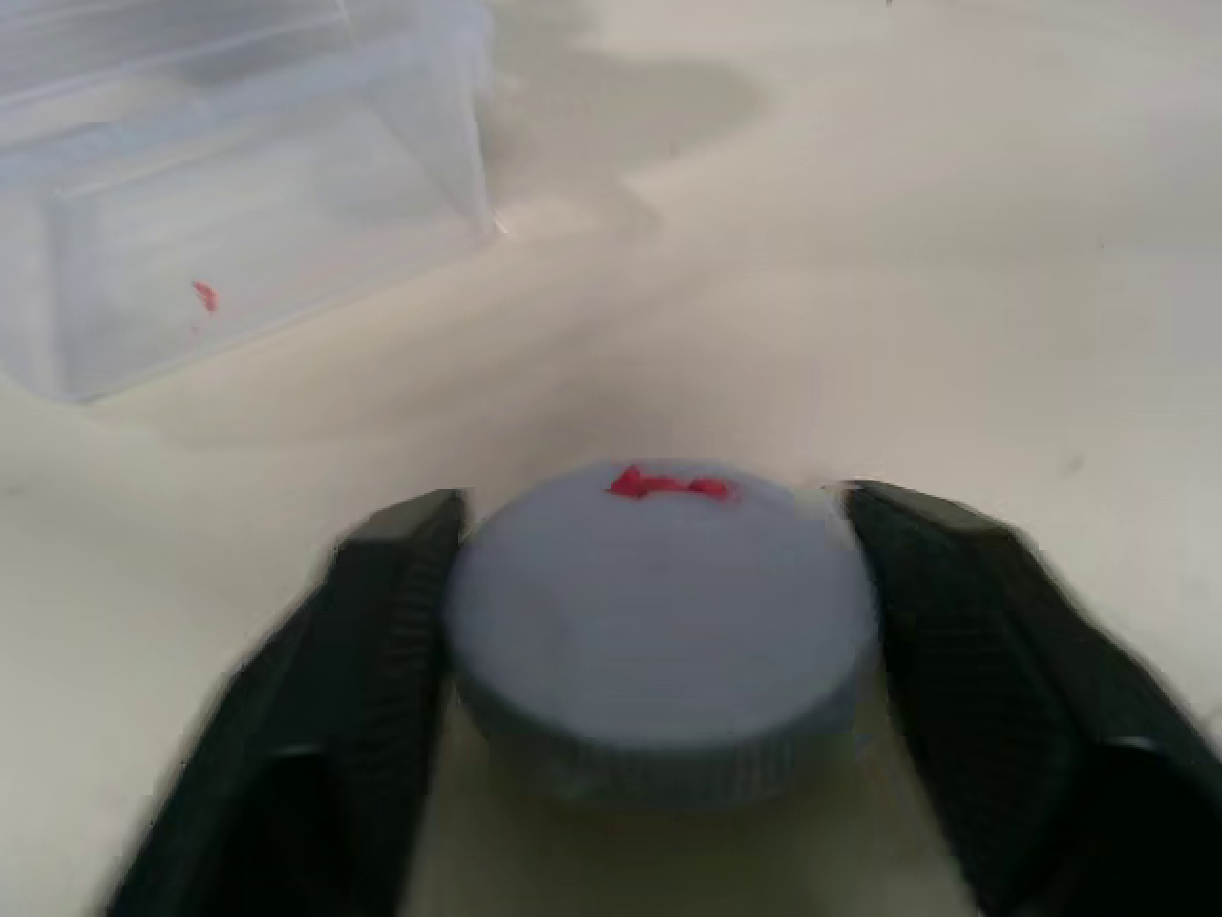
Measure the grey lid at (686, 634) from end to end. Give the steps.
True size ≈ 4.5 cm
Edge pixels: (449, 634), (877, 634)
Size in pixels = 877 - 449 = 428 px
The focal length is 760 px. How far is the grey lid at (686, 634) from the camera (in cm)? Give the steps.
Distance from the camera = focal length * true size / size in pixels = 760 * 4.5 / 428 = 8.0 cm
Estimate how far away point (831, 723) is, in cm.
7.3
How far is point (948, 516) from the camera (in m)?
0.079
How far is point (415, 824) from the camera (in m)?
0.068
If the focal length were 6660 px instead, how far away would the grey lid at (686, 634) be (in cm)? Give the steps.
Distance from the camera = focal length * true size / size in pixels = 6660 * 4.5 / 428 = 70.0 cm
